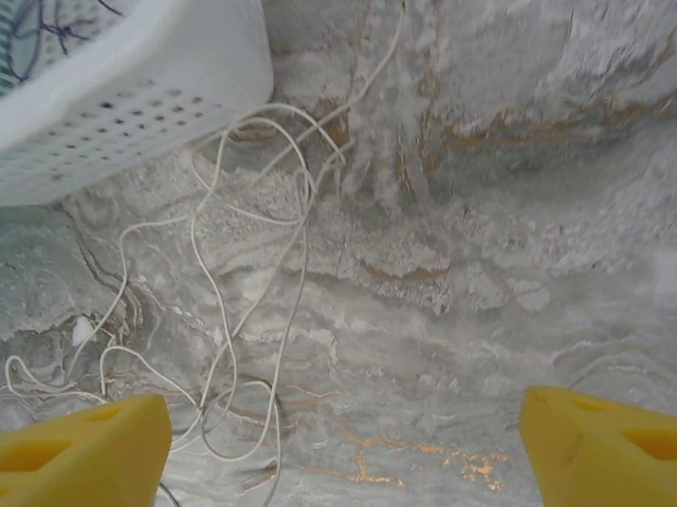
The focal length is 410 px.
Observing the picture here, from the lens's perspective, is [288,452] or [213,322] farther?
[213,322]

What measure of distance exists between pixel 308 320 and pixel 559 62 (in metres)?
0.15

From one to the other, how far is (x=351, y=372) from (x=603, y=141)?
0.14m

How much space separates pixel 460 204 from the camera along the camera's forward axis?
0.579 feet

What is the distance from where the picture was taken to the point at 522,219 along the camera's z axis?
0.545ft

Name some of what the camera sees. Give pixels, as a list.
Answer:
- pale cable (227, 307)

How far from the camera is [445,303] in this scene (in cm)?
17.4

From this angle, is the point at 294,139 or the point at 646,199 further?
the point at 294,139

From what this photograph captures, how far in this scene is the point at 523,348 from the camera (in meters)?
0.16

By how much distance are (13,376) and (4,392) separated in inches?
0.51

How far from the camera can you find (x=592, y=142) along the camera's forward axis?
160mm

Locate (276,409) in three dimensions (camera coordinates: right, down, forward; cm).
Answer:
(-3.0, 7.4, 19.7)

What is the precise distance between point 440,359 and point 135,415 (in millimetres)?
123

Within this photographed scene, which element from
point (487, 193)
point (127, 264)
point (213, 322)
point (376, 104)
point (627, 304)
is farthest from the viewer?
point (127, 264)

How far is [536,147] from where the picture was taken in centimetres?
16.7

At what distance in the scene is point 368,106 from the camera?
0.20 metres

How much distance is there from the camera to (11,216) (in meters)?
0.30

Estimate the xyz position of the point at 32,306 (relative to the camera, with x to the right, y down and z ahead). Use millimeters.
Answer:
(-209, 36, 278)
